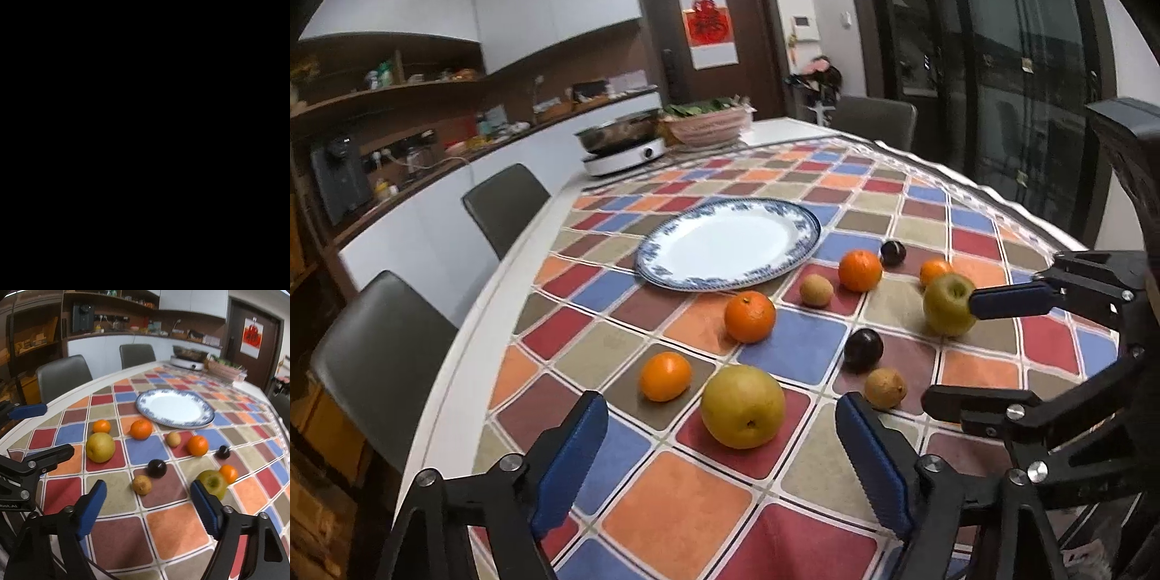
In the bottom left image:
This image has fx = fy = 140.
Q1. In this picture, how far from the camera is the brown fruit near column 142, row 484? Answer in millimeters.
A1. Roughly 173 mm from the viewpoint.

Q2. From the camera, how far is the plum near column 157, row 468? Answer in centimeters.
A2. Roughly 20 cm from the viewpoint.

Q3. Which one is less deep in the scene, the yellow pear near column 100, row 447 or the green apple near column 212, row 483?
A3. Closer: the green apple

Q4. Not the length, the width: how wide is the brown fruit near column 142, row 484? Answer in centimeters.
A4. That'd be about 3 cm.

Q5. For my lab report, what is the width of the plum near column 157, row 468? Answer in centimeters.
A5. Probably around 3 cm.

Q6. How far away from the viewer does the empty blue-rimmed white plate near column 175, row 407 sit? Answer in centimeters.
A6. 37 cm, roughly.

